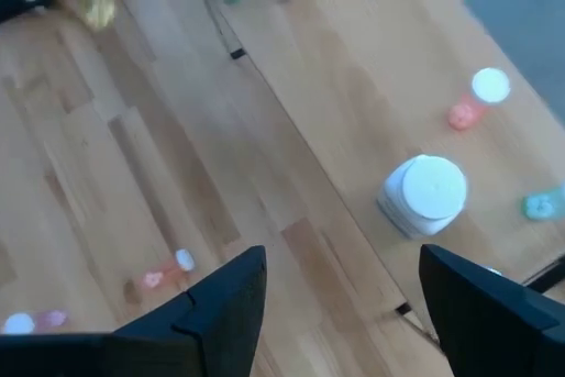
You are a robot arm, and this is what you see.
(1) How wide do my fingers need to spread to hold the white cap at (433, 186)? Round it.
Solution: The white cap at (433, 186): about 0.04 m.
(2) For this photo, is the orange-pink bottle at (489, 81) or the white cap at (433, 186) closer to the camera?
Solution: That's the white cap.
